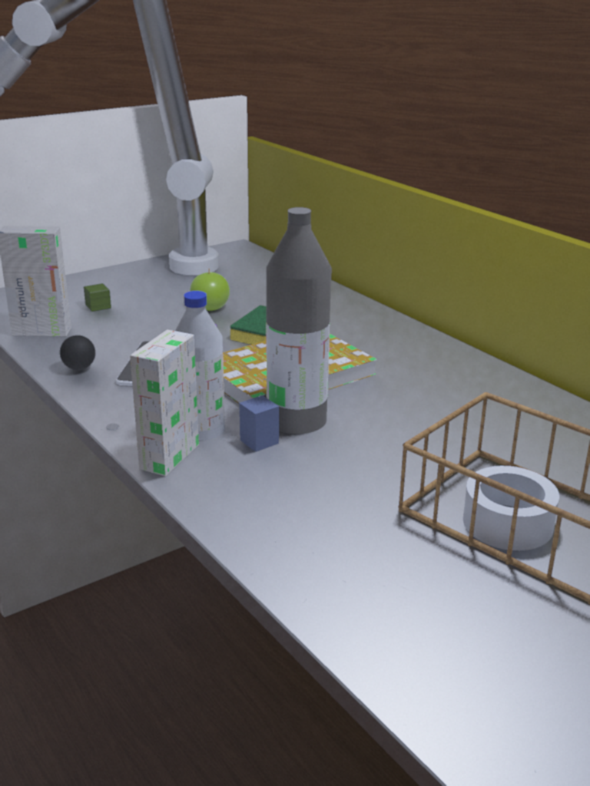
Input: What's the camera depth reading for the box at x=165, y=401?
A: 1.1 m B: 2.3 m
Output: A
Input: how far away is the bottle at x=298, y=327 from the camera in this shot
A: 1.2 m B: 0.8 m C: 1.8 m
Output: A
Input: So how far away from us is the spot at pixel x=159, y=321 in this picture?
A: 1.1 m B: 1.6 m C: 2.4 m D: 0.7 m
Output: B
Input: Need to know the nearer one: the block at x=97, y=297 or the spot at pixel x=482, y=460.
A: the spot at pixel x=482, y=460 B: the block at x=97, y=297
Output: A
Input: If I'm looking through this camera, how far away is the spot at pixel x=36, y=108?
A: 5.1 m B: 8.2 m
Output: A
